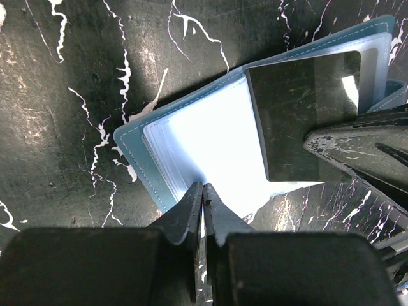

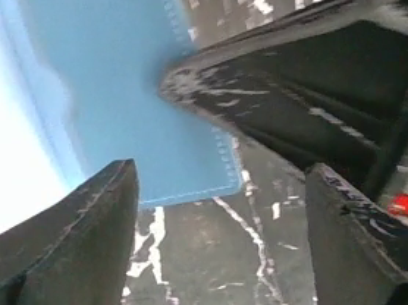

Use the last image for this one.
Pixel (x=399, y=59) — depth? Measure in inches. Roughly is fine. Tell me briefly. Pixel (x=399, y=59) appears at a camera distance of 6 inches.
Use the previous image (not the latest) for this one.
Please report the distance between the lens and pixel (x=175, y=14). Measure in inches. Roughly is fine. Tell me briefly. Pixel (x=175, y=14) lies at roughly 4 inches from the camera.
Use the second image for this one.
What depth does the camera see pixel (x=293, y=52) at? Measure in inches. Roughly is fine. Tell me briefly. Pixel (x=293, y=52) has a depth from the camera of 7 inches.
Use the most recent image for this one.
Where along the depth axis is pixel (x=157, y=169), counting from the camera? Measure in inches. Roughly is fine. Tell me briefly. Looking through the camera, pixel (x=157, y=169) is about 9 inches away.
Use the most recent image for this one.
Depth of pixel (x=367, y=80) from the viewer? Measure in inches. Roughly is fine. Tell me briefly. The z-distance from the camera to pixel (x=367, y=80) is 7 inches.
